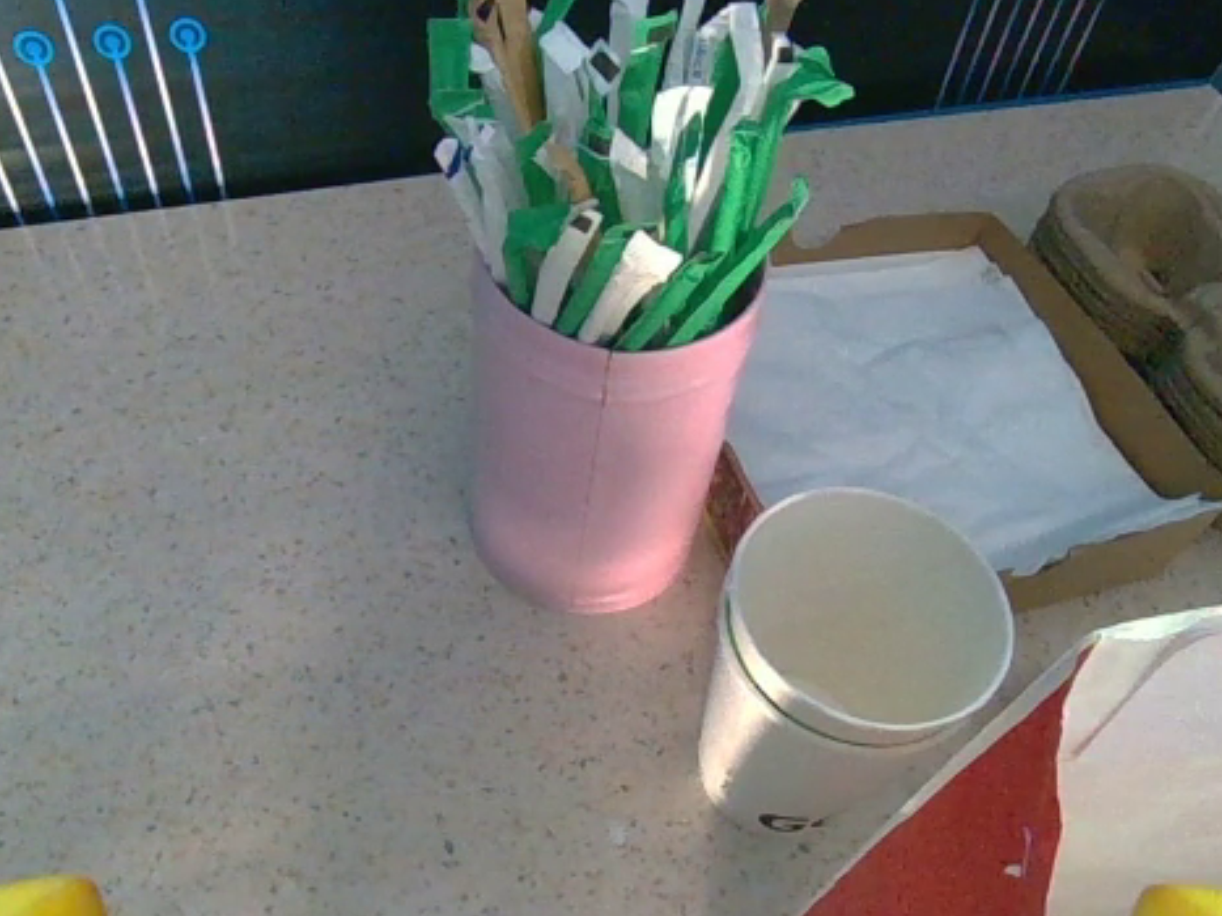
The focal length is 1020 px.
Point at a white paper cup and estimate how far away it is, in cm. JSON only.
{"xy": [856, 645], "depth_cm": 37.7}
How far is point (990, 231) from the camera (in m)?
0.556
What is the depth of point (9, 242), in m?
0.544
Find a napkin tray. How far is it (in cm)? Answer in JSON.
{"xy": [927, 383], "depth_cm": 50.5}
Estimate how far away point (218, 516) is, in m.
0.456
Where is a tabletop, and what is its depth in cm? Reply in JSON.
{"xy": [129, 592], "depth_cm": 42.9}
